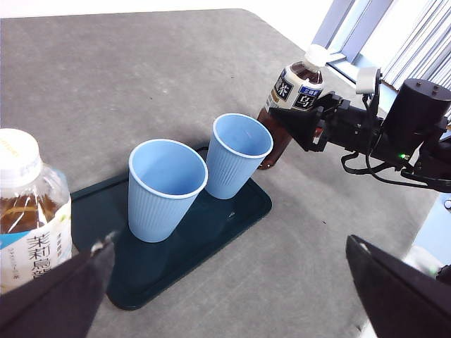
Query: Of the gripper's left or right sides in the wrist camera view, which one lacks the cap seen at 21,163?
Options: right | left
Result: right
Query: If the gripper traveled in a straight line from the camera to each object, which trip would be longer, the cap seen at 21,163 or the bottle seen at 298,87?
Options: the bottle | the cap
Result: the bottle
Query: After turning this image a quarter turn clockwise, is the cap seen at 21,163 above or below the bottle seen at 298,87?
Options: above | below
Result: above
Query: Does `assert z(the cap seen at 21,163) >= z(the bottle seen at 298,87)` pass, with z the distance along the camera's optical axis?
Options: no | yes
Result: no
